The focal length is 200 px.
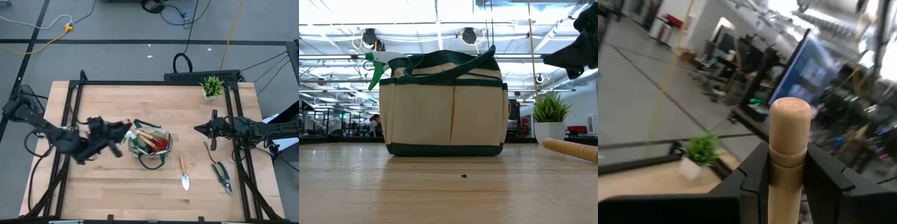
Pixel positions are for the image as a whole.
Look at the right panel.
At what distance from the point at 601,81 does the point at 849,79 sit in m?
4.310

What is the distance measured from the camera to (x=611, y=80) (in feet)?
10.339

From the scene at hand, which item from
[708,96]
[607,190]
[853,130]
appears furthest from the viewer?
[708,96]

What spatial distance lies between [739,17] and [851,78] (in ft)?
9.569

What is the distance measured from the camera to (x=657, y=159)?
0.674m

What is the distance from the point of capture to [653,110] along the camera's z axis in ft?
9.757

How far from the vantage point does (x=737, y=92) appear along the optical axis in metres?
4.991

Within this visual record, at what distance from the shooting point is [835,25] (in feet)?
13.020

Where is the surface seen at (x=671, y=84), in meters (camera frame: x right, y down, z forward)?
(-1.602, -0.585, 4.402)

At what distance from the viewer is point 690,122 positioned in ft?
10.514

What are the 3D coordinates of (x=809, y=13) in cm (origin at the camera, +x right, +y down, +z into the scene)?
(132.2, -208.0, 415.6)

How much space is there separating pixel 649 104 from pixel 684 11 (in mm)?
2946

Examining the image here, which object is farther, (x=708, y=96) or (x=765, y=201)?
(x=708, y=96)

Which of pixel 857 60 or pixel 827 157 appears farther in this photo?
pixel 857 60

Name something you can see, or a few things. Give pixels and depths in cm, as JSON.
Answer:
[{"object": "wooden handle", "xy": [787, 149], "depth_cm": 8.4}]

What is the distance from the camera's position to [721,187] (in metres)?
0.062

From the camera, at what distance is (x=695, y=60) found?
528.7 centimetres

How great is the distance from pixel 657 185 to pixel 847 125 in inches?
164.58
